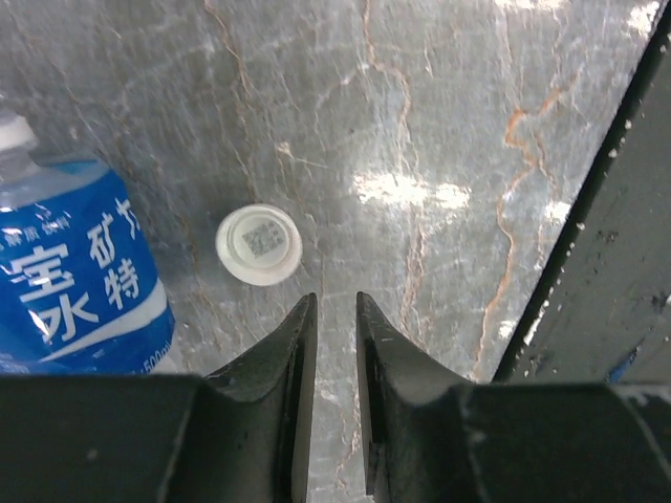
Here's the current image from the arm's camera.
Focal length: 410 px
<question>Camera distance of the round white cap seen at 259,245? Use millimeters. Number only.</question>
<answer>169</answer>
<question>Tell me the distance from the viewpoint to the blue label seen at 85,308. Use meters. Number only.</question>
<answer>0.11</answer>
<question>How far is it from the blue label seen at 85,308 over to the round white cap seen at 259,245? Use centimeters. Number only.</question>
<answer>7</answer>
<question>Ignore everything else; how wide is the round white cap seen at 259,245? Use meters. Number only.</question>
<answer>0.03</answer>
